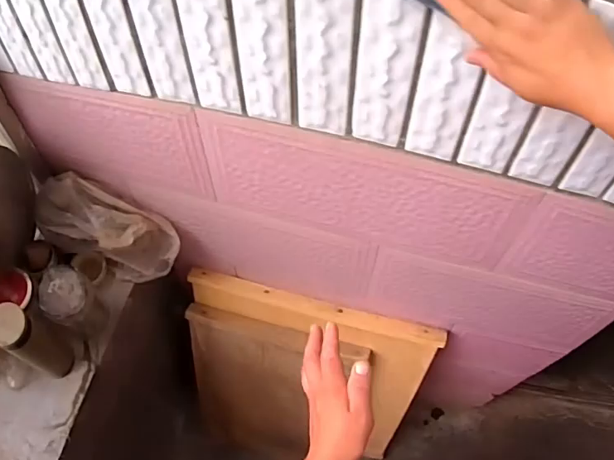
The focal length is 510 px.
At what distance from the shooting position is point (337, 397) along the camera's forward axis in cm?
47.4

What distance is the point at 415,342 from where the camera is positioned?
2.866 ft

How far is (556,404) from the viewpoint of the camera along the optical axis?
4.355 ft

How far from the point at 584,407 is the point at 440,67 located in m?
1.361

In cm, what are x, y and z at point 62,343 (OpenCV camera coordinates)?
(-38.2, 18.3, 71.9)

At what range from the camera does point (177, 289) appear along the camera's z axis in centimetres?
103.0

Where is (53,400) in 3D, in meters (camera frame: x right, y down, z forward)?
(-0.421, 0.292, 0.741)

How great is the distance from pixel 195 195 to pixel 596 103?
57.0 centimetres

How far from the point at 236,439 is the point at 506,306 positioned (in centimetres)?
81.3

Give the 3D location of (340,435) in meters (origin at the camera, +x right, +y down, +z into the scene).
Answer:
(0.031, 0.197, 0.457)

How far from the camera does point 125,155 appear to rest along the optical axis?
0.701 metres

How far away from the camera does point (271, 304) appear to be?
0.911 m

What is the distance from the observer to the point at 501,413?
1.335 m

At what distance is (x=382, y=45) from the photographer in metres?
0.414

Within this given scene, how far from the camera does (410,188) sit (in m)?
0.574
